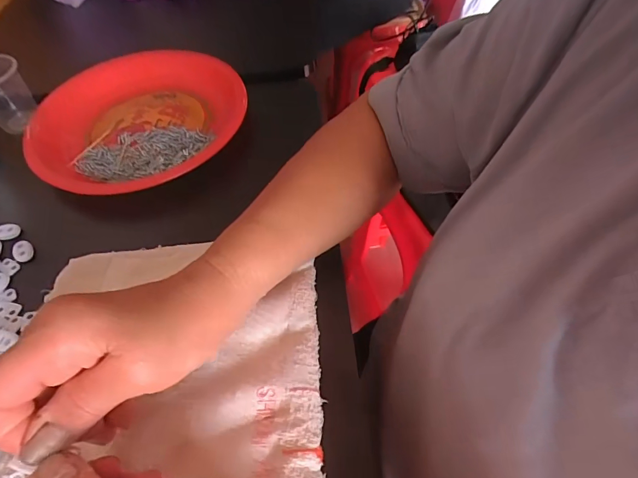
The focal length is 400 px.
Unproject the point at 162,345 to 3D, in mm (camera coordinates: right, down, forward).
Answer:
(-73, 50, 187)

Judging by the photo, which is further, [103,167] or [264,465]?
[103,167]

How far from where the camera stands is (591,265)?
175 millimetres

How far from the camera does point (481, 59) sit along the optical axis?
0.797 ft

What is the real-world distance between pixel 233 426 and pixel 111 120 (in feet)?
1.211

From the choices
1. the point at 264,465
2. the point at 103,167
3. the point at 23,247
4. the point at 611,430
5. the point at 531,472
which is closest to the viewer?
the point at 611,430

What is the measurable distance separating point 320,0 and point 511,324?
31.28 inches

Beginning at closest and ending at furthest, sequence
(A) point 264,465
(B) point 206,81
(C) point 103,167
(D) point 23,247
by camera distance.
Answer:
(A) point 264,465 < (D) point 23,247 < (C) point 103,167 < (B) point 206,81

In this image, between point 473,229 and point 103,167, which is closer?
point 473,229

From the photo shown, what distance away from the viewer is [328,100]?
1342mm

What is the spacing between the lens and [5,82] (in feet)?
1.421

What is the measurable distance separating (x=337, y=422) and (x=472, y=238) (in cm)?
23.2

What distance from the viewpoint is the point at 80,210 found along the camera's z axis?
402mm

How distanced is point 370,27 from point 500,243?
0.980 meters

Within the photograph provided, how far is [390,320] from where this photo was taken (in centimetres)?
47.9

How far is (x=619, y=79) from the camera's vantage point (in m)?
0.177

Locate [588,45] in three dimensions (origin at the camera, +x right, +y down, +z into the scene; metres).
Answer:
(0.126, -0.090, 0.186)

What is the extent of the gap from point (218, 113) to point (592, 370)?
397 mm

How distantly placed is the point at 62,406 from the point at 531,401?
0.721 feet

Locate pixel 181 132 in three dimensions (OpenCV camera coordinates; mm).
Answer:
(-147, -114, 427)

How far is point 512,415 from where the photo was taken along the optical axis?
195mm

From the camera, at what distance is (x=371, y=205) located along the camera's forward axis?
0.318m
